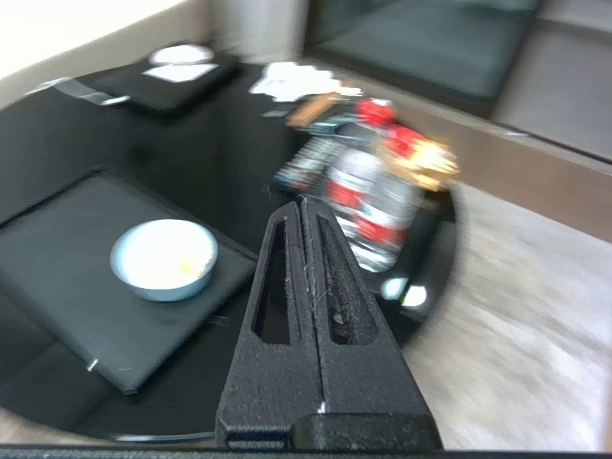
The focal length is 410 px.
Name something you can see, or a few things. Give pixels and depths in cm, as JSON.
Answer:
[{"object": "dish", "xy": [164, 258], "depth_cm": 55.5}, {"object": "tray", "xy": [69, 281], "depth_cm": 51.7}]

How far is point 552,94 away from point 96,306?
2354 mm

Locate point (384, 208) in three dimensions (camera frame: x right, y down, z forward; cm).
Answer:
(9.8, -2.6, 53.0)

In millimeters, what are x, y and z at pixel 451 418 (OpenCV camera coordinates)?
(326, 426, 948)

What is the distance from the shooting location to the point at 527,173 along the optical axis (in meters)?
1.682

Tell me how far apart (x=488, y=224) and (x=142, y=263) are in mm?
1222

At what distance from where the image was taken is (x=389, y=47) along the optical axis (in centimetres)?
208.9

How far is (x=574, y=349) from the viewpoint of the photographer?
1.121 m

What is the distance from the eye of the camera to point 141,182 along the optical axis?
0.690 m

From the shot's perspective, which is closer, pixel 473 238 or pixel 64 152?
pixel 64 152

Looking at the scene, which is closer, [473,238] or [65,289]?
[65,289]

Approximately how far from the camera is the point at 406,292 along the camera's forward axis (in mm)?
586

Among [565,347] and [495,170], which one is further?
[495,170]

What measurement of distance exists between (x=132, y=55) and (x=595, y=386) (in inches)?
66.26

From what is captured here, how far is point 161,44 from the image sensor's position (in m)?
1.494

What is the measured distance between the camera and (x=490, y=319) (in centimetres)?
116.1

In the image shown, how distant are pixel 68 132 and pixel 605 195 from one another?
1808 mm

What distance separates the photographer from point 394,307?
1.858 ft
